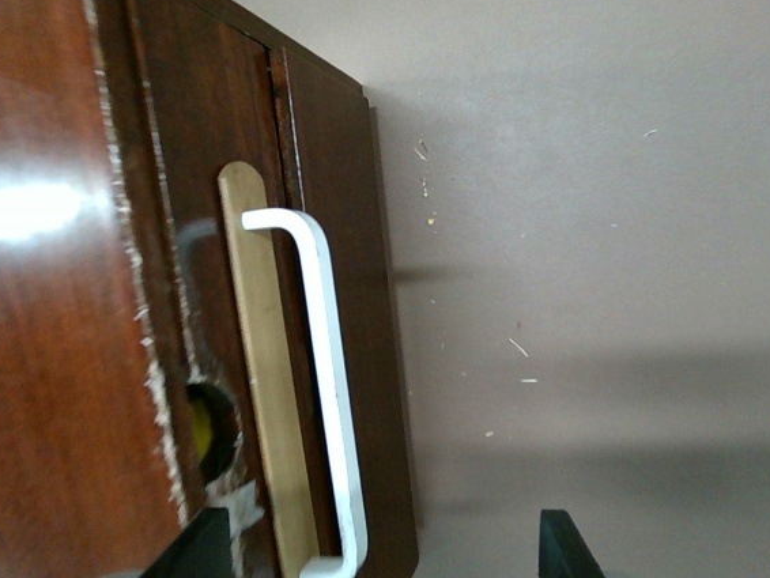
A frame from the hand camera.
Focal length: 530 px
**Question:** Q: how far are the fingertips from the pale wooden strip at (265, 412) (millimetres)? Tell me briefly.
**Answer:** I estimate 68 mm.

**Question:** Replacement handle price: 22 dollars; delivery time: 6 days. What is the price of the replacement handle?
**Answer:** The replacement handle costs 22 dollars.

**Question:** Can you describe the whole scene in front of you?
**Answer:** I see a dark reddish-brown wooden cabinet or similar piece of furniture on the left, with rough, chipped edges and a round hole. A white handle is mounted on it over a pale strip. To the right is a plain greyish surface with small bits of debris scattered on it.

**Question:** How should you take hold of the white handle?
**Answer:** Close the gripper around the middle of its long straight bar and pull gently.

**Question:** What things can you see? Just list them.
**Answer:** Dark wooden furniture, white handle, pale strip, round hole, grey surface, small debris.

